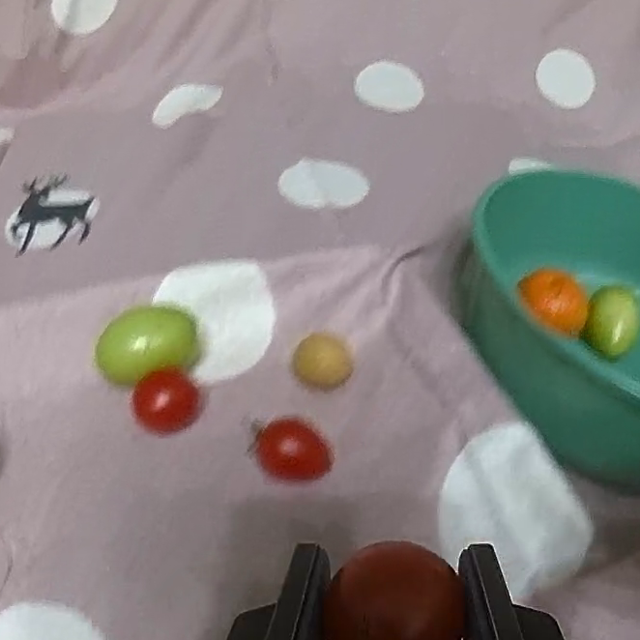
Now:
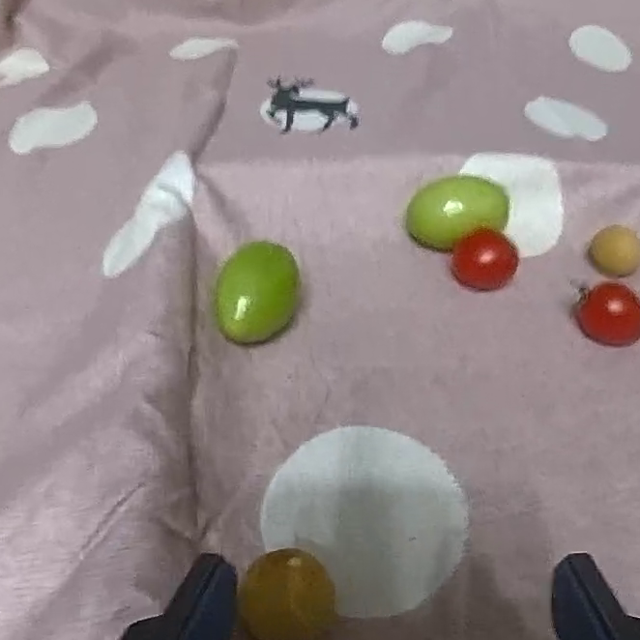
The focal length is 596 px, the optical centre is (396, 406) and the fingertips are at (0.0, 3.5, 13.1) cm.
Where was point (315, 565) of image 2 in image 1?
out of view
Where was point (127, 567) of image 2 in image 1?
out of view
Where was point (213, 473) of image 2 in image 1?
out of view
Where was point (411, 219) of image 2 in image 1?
[101, 360]
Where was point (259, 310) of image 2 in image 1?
out of view
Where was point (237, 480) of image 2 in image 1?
out of view
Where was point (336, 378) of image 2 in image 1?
[19, 550]
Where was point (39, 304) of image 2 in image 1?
out of view
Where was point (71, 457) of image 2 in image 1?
out of view
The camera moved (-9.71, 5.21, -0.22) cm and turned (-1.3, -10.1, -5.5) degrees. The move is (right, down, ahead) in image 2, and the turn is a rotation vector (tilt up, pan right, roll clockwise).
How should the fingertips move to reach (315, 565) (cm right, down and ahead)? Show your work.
In image 1: out of view, so can't triangulate
Estimated depth ≈ 15.8 cm
Right of the camera = (x - centre x) × depth / focal length = (315 - 396) × 15.8 / 596 = -2.1 cm
Down from the camera = (y - centre y) × depth / focal length = (565 - 406) × 15.8 / 596 = 4.2 cm
From the fingertips = (right, down, depth) - fingertips = (-2.1, 4.2, 15.8) - (0.0, 3.5, 13.1) = (-2.1, 0.7, 2.7) cm
Is that point where the fingertips would close? no
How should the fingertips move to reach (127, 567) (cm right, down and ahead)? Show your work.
In image 1: out of view, so can't triangulate
Estimated depth ≈ 13.6 cm
Right of the camera ≈ -6.8 cm
Down from the camera ≈ 4.0 cm
From the fingertips = (right, down, depth) - fingertips = (-6.8, 4.0, 13.6) - (0.0, 3.5, 13.1) = (-6.8, 0.5, 0.5) cm
Is that point where the fingertips would close? no
